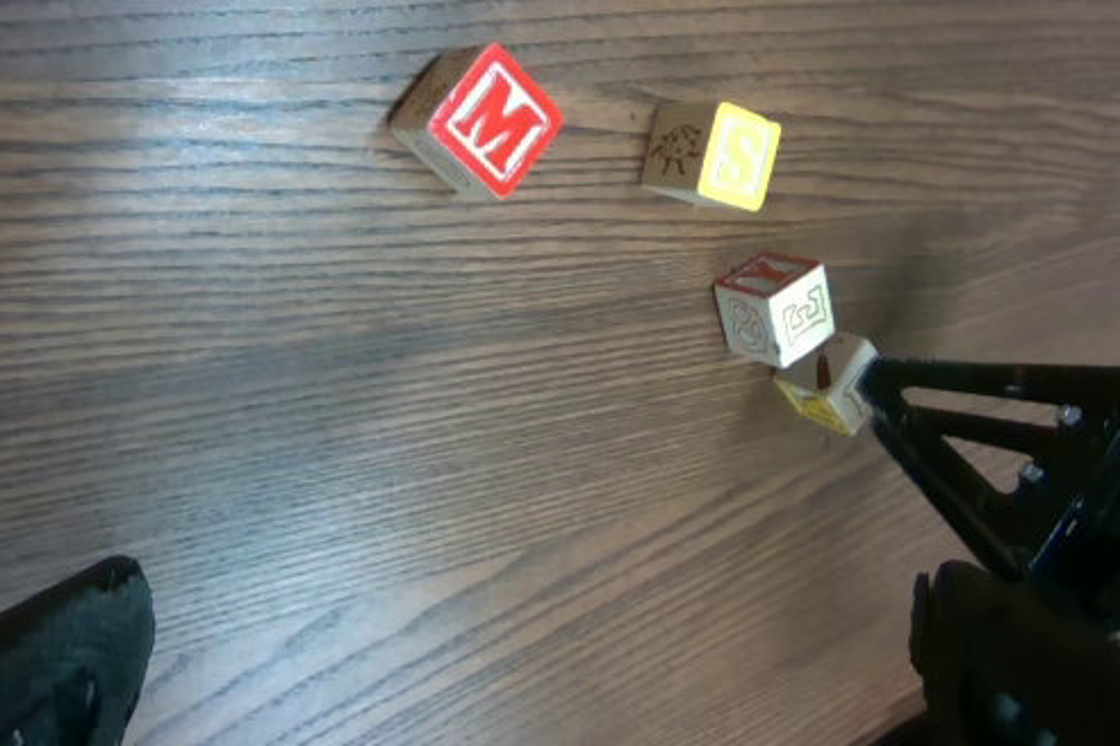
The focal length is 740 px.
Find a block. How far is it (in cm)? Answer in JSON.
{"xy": [711, 144], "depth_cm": 23.2}
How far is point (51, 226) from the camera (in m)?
0.179
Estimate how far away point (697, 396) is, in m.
0.298
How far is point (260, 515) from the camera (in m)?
0.222
